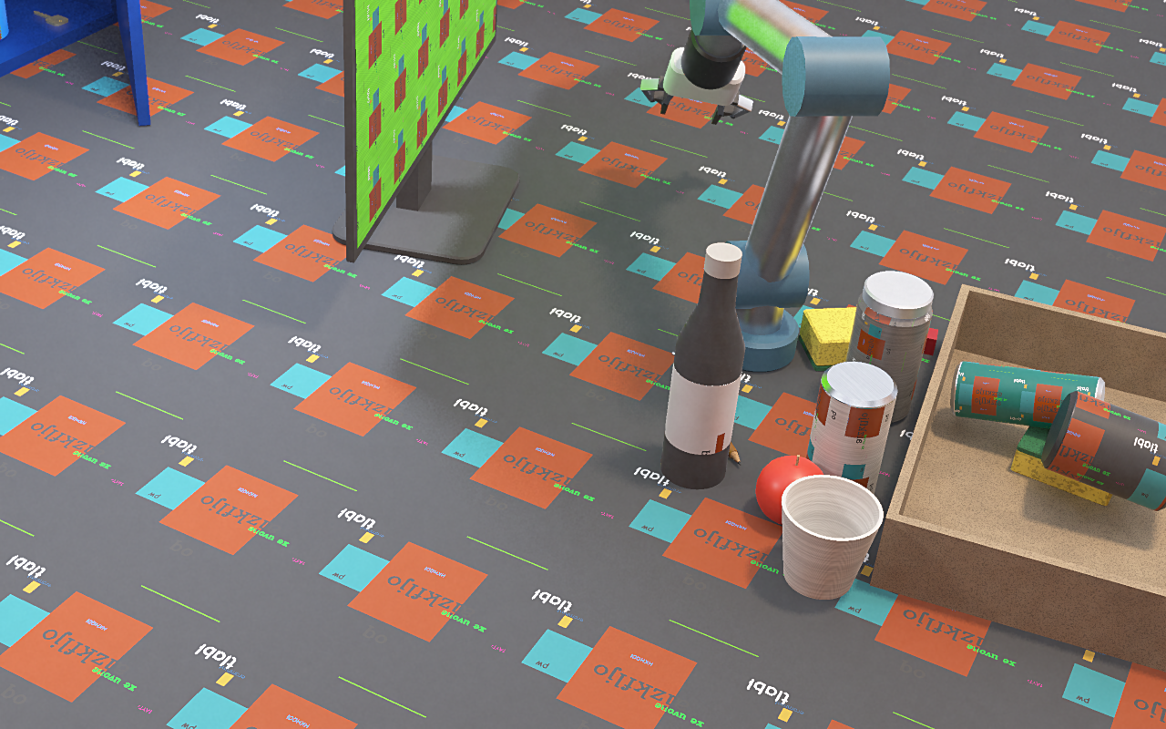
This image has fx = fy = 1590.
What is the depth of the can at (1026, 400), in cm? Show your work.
Physical size ≈ 5.1 cm
Edges: (1024, 424), (1030, 369)
Size in the image = √((1030 − 1024)² + (424 − 369)²) = 55 px
Distance from the camera = focal length × physical size / size in the image = 1590 × 5.1 / 55 = 147.4 cm
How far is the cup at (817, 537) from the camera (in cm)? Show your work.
Physical size ≈ 10.2 cm
Edges: (793, 589), (846, 479)
Size in the image = √((846 − 793)² + (589 − 479)²) = 122 px
Distance from the camera = focal length × physical size / size in the image = 1590 × 10.2 / 122 = 132.9 cm
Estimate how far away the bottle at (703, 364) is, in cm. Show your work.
Physical size ≈ 5.9 cm
Edges: (674, 361), (742, 370)
Size in the image = √((742 − 674)² + (370 − 361)²) = 69 px
Distance from the camera = focal length × physical size / size in the image = 1590 × 5.9 / 69 = 136.0 cm
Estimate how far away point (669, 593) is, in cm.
131.9
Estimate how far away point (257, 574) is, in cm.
130.2
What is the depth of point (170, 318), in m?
1.595
